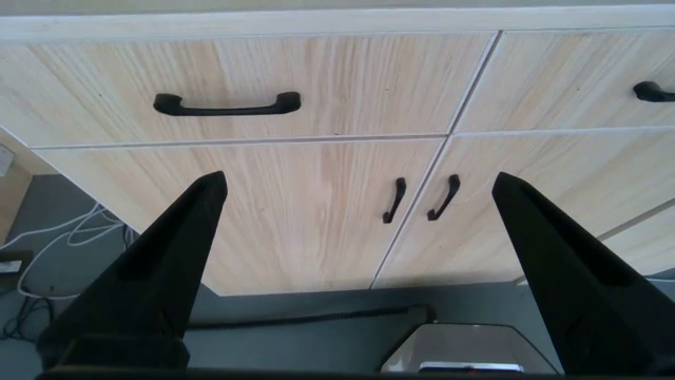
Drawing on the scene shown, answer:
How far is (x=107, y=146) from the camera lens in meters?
0.366

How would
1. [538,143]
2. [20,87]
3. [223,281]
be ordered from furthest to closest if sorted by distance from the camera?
[223,281] → [538,143] → [20,87]

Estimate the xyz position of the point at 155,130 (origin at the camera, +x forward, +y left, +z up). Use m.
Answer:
(0.350, 0.182, 0.063)

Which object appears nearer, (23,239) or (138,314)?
(138,314)

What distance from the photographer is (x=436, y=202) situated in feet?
1.739

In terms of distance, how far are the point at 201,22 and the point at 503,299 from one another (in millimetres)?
1093

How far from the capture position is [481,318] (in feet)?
3.412

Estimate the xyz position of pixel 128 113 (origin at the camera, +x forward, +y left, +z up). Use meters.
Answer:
(0.326, 0.195, 0.074)

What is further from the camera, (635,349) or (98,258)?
(98,258)

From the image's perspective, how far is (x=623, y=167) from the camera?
480 mm

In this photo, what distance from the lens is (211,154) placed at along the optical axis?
390 millimetres

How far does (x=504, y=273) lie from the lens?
0.962 metres

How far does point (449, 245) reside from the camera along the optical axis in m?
0.712

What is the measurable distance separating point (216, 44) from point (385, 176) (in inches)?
10.20

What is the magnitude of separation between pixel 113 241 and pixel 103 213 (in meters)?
0.104

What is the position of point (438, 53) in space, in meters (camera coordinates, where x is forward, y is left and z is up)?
(0.287, -0.080, 0.114)

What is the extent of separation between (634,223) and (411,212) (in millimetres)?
449

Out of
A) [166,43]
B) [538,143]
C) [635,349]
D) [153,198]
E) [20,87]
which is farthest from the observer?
[153,198]

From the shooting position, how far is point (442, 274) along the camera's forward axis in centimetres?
93.2

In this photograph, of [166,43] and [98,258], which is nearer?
[166,43]

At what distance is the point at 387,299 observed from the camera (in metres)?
1.041

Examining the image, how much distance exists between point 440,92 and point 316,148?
0.462 feet

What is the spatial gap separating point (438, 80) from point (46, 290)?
119.9 centimetres
